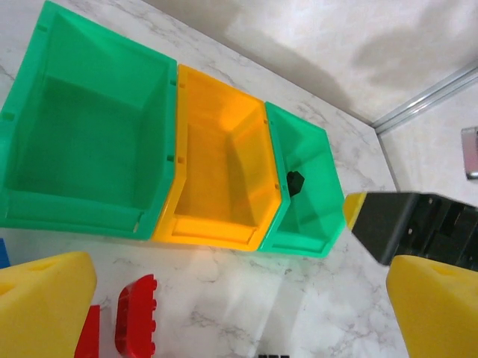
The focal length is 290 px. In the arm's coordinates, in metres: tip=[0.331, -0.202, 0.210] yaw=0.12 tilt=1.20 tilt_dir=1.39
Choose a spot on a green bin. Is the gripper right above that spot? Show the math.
Green bin: pixel (88, 112)
Where the gripper would land: (100, 319)
Offset right in the picture ≈ -0.057 m
Offset up in the picture ≈ 0.195 m
Picture right, in the arm's axes = (cos(yaw), sin(yaw)) = (cos(0.12), sin(0.12)) = (0.993, 0.120)
Picture up, in the arm's axes = (-sin(yaw), cos(yaw)) = (-0.120, 0.993)
Move = offset right × picture right + offset up × picture up = -0.057 × (0.993, 0.120) + 0.195 × (-0.120, 0.993) = (-0.080, 0.187) m
Goal = tip + move = (0.331, -0.202) + (-0.080, 0.187) = (0.251, -0.015) m
Distance to move = √((-0.080)² + 0.187²) = 0.203 m
Lined up (within 0.02 m)? 0.203 ≥ 0.02, so no
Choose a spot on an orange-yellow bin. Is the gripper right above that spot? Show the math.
Orange-yellow bin: pixel (222, 201)
Where the gripper would land: (100, 319)
Offset right in the picture ≈ 0.114 m
Offset up in the picture ≈ 0.146 m
Picture right, in the arm's axes = (cos(yaw), sin(yaw)) = (cos(0.12), sin(0.12)) = (0.993, 0.120)
Picture up, in the arm's axes = (-sin(yaw), cos(yaw)) = (-0.120, 0.993)
Move = offset right × picture right + offset up × picture up = 0.114 × (0.993, 0.120) + 0.146 × (-0.120, 0.993) = (0.096, 0.159) m
Goal = tip + move = (0.331, -0.202) + (0.096, 0.159) = (0.427, -0.043) m
Distance to move = √(0.096² + 0.159²) = 0.186 m
Lined up (within 0.02 m)? 0.186 ≥ 0.02, so no
